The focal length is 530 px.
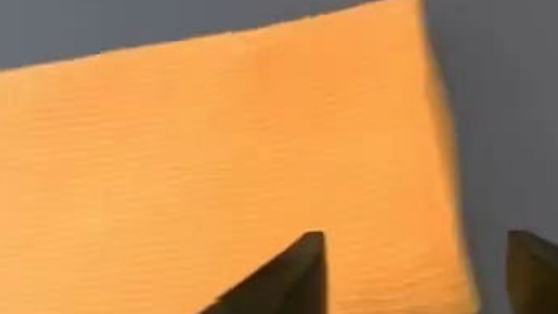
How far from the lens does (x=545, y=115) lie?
17.0 cm

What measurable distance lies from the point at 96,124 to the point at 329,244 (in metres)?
0.108

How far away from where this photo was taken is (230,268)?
0.561 ft

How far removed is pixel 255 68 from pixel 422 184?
84 mm

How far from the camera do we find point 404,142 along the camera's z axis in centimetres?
17.8

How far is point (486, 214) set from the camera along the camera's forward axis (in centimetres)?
15.7

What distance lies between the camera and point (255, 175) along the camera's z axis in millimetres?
188

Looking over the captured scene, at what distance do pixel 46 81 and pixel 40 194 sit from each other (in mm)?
56

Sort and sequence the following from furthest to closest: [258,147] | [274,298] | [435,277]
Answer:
[258,147] > [435,277] > [274,298]

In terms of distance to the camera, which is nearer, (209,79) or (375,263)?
(375,263)

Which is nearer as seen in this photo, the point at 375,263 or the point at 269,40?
the point at 375,263

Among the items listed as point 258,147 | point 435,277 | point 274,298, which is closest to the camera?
point 274,298

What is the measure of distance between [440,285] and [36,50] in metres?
0.208

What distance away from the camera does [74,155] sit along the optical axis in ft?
0.701

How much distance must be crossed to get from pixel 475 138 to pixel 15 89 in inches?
7.45

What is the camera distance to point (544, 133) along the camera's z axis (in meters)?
0.166

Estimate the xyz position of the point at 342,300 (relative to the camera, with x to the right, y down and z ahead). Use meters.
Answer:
(0.019, 0.042, 0.154)

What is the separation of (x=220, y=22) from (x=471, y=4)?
4.22 inches

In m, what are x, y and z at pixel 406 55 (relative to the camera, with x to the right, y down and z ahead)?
(0.049, -0.039, 0.198)

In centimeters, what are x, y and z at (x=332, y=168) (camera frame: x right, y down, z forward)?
(1.9, 0.4, 18.0)

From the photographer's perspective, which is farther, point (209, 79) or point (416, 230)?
point (209, 79)

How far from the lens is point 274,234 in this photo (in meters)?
0.173

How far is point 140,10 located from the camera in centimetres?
25.8
